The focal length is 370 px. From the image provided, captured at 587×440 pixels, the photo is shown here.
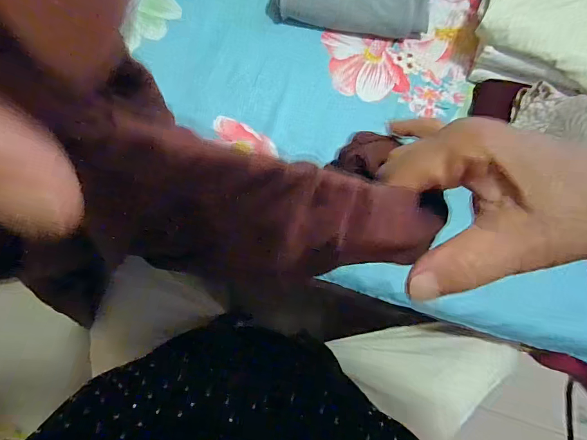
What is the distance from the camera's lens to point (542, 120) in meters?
0.507

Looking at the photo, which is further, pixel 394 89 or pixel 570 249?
pixel 394 89

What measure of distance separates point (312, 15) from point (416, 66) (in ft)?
0.619

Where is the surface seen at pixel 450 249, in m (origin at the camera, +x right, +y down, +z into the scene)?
(0.064, 0.011, 0.160)

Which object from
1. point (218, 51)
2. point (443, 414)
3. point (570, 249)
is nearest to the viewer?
point (570, 249)

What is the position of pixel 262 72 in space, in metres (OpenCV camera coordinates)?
(-0.051, -0.236, 0.565)

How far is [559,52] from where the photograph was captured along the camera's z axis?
0.584 metres

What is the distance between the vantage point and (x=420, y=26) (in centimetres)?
59.1

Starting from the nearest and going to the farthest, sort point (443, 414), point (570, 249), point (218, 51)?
1. point (570, 249)
2. point (443, 414)
3. point (218, 51)

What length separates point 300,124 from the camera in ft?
1.788

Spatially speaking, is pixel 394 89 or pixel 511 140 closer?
pixel 511 140

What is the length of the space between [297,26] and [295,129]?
0.651 ft

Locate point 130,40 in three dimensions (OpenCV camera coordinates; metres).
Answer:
(-0.260, -0.288, 0.543)

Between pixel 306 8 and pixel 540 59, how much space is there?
349mm

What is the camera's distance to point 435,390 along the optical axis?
0.529 meters

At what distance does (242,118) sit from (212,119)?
45mm

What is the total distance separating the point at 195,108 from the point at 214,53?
11.5 centimetres

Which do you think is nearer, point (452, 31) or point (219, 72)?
point (219, 72)

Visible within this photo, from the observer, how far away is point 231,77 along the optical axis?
558 millimetres

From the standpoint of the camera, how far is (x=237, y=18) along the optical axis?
1.948 ft

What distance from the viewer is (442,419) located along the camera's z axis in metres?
0.513

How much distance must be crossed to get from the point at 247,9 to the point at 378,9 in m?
0.217

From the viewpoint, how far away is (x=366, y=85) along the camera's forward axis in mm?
574
